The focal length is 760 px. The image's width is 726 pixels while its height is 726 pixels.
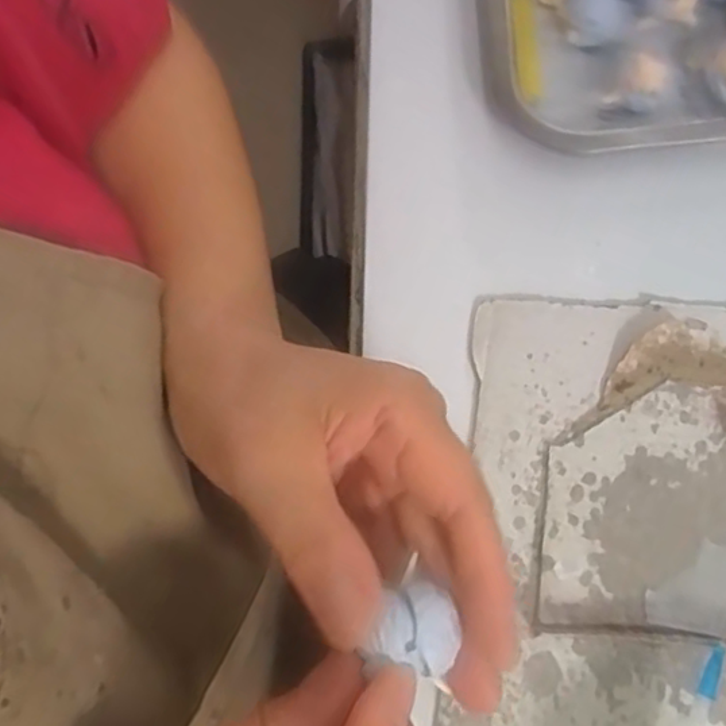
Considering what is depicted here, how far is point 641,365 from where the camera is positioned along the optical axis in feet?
0.95

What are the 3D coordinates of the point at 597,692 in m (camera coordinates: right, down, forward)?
(0.086, 0.116, 0.267)

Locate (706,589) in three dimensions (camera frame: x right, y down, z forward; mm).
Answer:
(127, 81, 263)

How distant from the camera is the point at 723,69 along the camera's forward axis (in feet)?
0.99

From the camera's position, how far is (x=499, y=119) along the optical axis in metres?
0.34

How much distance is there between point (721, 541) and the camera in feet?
0.88

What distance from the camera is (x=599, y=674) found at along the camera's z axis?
26.8 cm

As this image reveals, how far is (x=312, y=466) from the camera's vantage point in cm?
22.2

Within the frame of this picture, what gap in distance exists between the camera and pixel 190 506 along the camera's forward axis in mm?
267

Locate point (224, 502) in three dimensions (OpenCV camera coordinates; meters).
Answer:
(-0.042, 0.045, 0.275)

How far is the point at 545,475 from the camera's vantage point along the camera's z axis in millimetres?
289

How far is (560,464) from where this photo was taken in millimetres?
288
